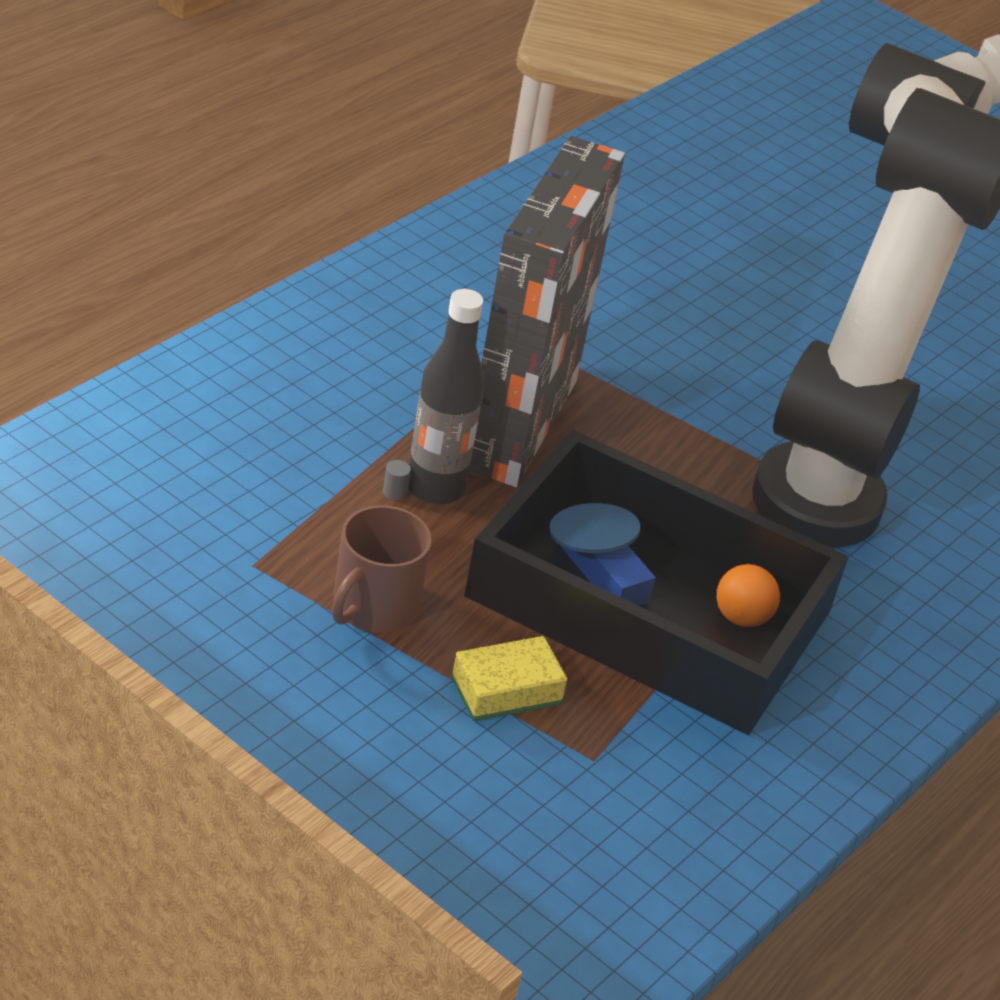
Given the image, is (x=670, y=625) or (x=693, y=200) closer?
(x=670, y=625)

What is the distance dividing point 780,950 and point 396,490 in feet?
2.804

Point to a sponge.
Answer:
(509,678)

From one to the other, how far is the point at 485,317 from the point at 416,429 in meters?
0.317

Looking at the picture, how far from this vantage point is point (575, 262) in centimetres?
210.8

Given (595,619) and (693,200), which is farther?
(693,200)

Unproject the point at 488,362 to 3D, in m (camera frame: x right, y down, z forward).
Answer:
(-0.011, -0.133, 2.134)

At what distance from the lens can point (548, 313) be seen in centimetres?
207.4

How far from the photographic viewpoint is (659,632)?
1.989m

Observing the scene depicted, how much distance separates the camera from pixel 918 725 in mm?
2047

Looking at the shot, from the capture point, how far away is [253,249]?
140.43 inches

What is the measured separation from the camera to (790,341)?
2.474 metres

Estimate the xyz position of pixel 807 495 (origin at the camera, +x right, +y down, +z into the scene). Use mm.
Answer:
(309, -5, 2212)

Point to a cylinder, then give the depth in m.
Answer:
(396,480), 2.159 m

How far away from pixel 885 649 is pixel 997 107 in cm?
110.0

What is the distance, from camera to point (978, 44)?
4.451 m

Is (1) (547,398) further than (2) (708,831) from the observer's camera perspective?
Yes

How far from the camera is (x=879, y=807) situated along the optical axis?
6.440 ft

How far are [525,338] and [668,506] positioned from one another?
22.0cm
